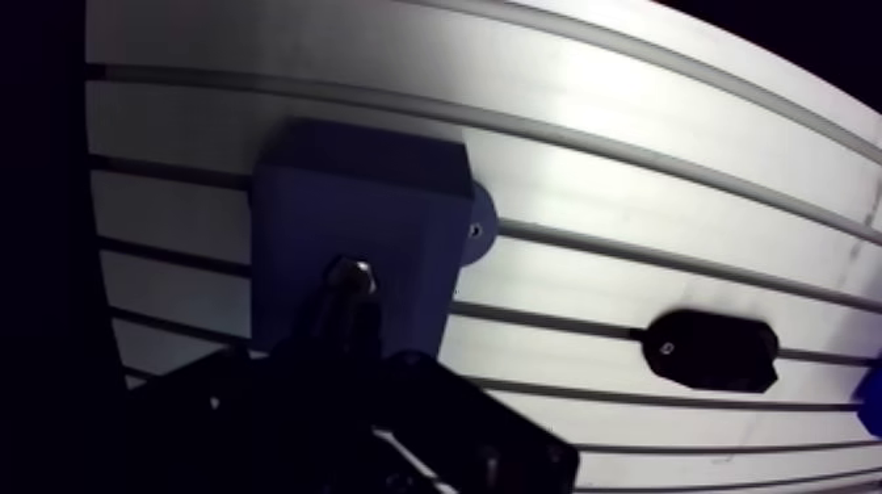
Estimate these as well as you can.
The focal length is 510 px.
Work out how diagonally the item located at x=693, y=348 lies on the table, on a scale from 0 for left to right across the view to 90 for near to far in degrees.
2°
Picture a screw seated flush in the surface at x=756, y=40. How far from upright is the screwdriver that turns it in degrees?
0°
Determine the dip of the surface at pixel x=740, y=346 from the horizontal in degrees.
66°
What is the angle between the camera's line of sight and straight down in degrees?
27°
